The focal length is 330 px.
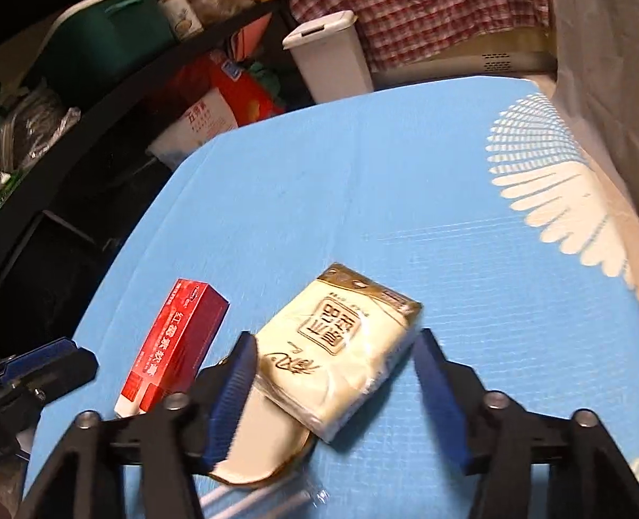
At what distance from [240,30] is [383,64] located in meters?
0.489

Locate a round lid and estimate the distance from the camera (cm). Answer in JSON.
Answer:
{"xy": [255, 451], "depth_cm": 14.1}

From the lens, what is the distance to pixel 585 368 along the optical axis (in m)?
0.104

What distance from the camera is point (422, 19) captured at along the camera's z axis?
762 millimetres

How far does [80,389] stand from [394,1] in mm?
1123

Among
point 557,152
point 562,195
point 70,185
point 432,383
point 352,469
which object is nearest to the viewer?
point 432,383

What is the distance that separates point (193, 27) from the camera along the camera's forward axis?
19.65 inches

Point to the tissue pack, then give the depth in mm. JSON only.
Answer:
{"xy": [340, 362], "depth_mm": 126}

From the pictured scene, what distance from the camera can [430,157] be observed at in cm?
23.7

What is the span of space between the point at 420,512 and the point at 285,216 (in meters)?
0.218

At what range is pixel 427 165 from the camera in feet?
0.760

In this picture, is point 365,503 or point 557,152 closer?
point 365,503

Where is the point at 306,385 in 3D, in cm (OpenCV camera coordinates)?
(-0.5, 4.9, 12.0)

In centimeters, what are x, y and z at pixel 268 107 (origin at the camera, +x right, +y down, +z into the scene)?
(-14.0, -41.0, 80.8)

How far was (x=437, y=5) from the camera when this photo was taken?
713mm

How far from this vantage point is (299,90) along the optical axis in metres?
1.010

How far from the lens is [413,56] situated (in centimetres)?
86.6

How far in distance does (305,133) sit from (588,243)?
0.288 meters

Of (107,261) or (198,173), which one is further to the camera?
(107,261)
